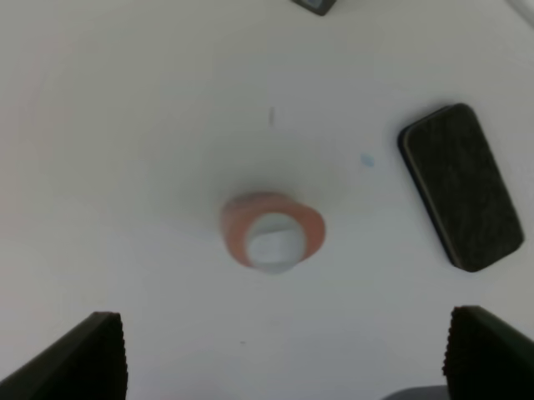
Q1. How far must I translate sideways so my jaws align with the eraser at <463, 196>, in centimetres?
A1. 13 centimetres right

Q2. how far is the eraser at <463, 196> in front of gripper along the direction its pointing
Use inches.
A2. 9 inches

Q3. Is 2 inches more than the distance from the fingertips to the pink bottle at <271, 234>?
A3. No

